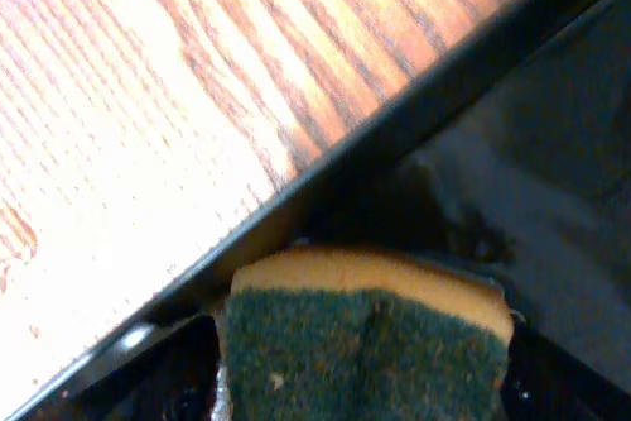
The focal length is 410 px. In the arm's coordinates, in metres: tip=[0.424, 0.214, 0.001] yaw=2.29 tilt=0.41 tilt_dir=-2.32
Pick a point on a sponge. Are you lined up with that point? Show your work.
Sponge: at (367, 338)
Where the gripper would land: (354, 339)
Error right in the picture ≈ 0.004 m
Error up in the picture ≈ 0.009 m
Picture right, in the arm's axes = (cos(yaw), sin(yaw)) = (cos(2.29), sin(2.29)) = (-0.659, 0.752)
Picture up, in the arm's axes = (-sin(yaw), cos(yaw)) = (-0.752, -0.659)
Move = error right · picture right + error up · picture up = 0.004 · (-0.659, 0.752) + 0.009 · (-0.752, -0.659) = (-0.009, -0.003) m
Goal = tip + move = (0.424, 0.214) + (-0.009, -0.003) = (0.415, 0.211) m
Distance to move = √((-0.009)² + (-0.003)²) = 0.009 m
Lined up (within 0.02 m)? 0.009 < 0.02, so yes
